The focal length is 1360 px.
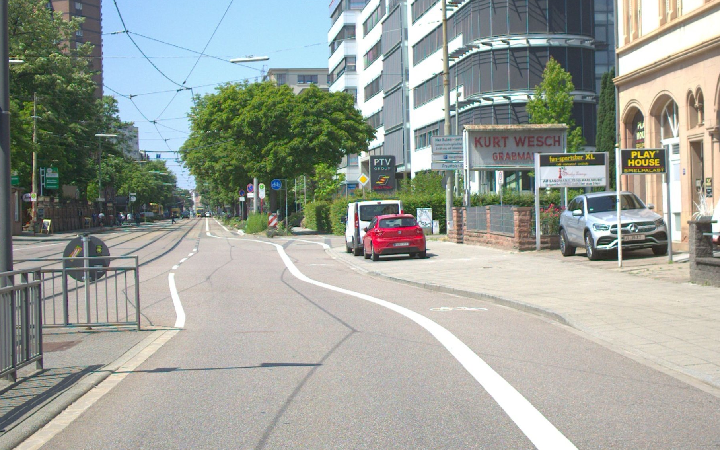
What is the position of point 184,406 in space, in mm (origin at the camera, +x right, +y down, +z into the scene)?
(-1347, 1389, 10489)

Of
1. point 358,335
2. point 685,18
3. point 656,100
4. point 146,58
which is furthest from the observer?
point 146,58

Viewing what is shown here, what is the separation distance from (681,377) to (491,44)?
66.1 m

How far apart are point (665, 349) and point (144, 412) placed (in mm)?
6893

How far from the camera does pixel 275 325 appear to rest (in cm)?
1823

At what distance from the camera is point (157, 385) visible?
38.4ft

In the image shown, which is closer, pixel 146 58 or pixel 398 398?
pixel 398 398

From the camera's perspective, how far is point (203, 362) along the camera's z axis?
13.6 m

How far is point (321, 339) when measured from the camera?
1607 cm

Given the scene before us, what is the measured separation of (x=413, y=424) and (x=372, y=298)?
14825 mm

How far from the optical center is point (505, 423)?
9.66 metres

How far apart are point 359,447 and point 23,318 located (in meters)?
4.37

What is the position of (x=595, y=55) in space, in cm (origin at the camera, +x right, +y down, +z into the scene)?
(1321, -945, 7644)

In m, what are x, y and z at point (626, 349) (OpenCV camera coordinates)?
(2.97, 1.37, 15.17)

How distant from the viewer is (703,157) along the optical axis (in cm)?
3349

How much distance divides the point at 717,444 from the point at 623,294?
13392 millimetres

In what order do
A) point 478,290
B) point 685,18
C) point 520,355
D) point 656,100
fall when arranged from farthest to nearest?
point 656,100 > point 685,18 > point 478,290 > point 520,355

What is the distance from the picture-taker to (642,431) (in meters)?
9.31

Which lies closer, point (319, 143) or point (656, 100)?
point (656, 100)

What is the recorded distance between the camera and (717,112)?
105ft

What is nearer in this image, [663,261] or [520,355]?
[520,355]

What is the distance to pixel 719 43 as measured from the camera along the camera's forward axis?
31.2m

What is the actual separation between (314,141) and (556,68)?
1508 centimetres
